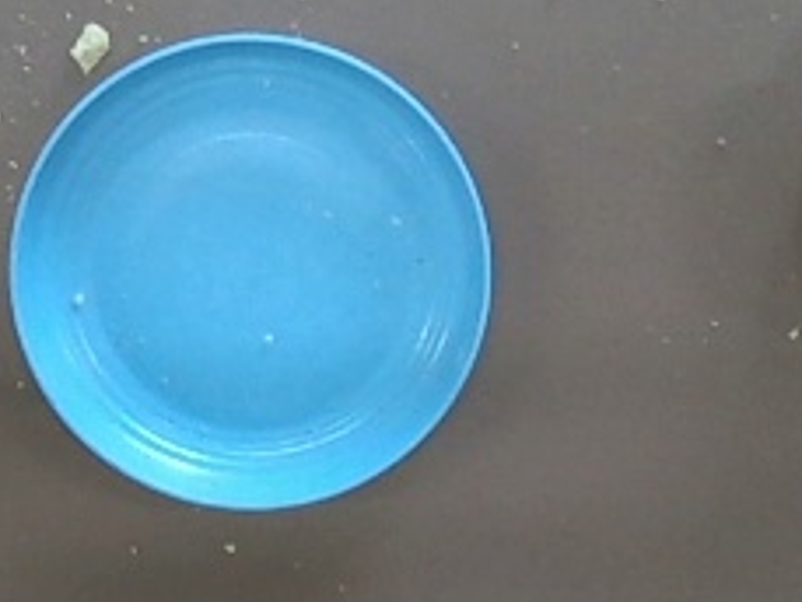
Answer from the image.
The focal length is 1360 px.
Input: Moving sideways, through which edge could the blue plate at x=253, y=246 leave the frame after the shorter trip: right or left?
Output: left
Input: If the blue plate at x=253, y=246 gets towed away from the middle of the image, which side goes first, left or right?
Output: left
